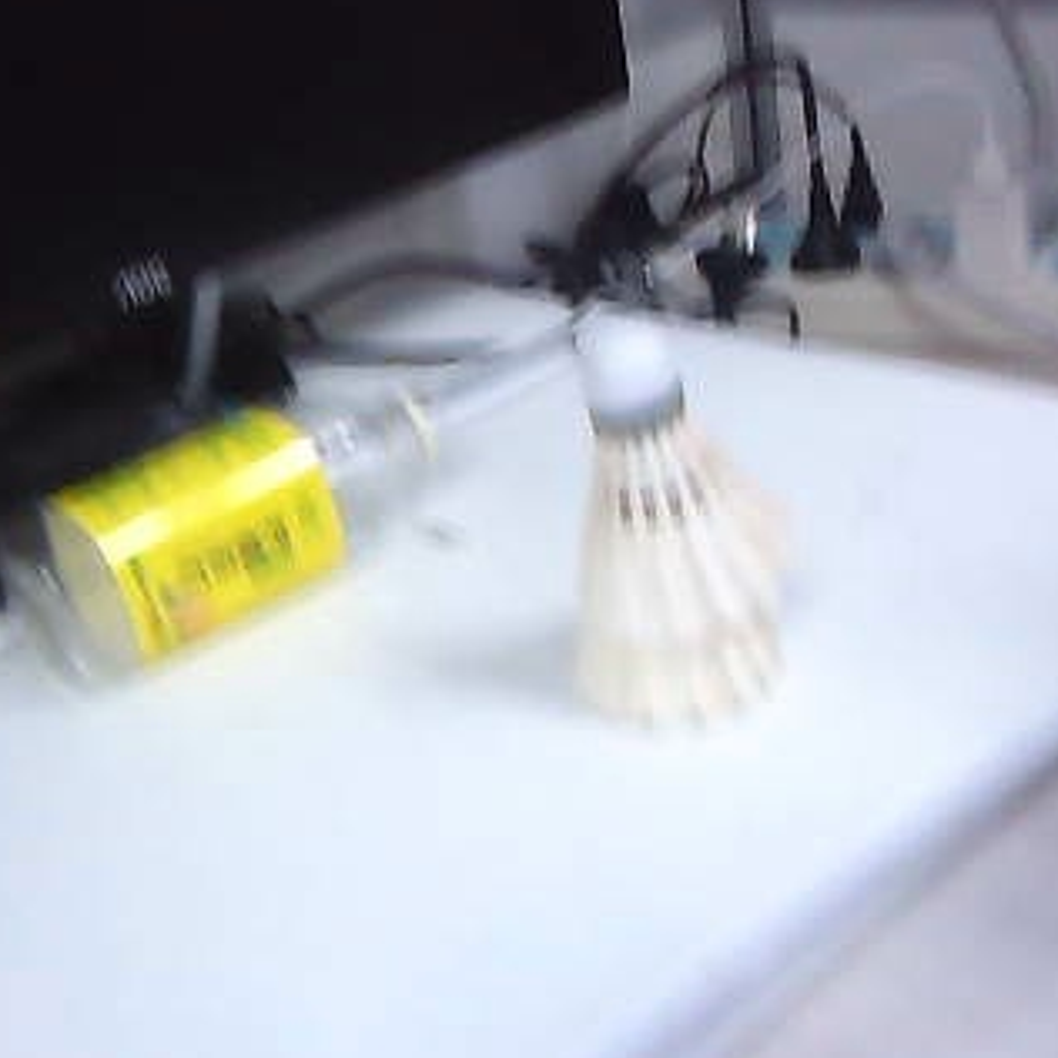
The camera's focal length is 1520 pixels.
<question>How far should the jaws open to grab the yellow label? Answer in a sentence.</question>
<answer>It measures about 8.1 cm.</answer>
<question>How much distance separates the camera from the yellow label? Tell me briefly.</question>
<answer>About 50.4 cm.</answer>
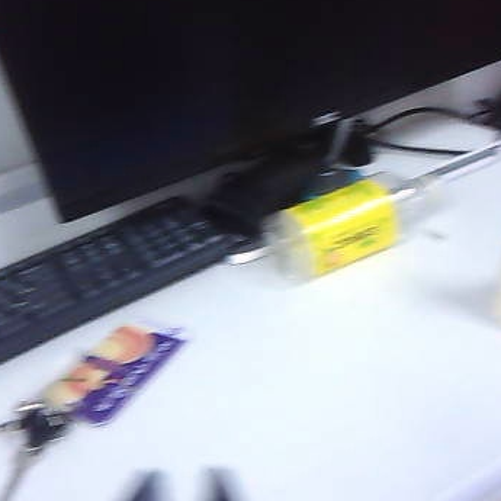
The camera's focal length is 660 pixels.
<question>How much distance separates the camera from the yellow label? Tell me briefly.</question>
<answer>About 55.7 cm.</answer>
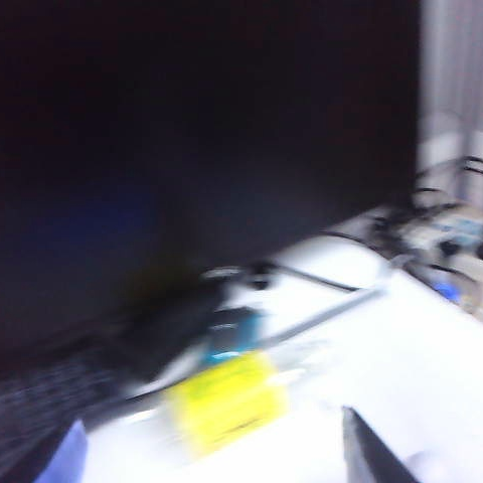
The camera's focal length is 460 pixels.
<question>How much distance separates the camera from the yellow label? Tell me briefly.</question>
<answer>About 38.2 cm.</answer>
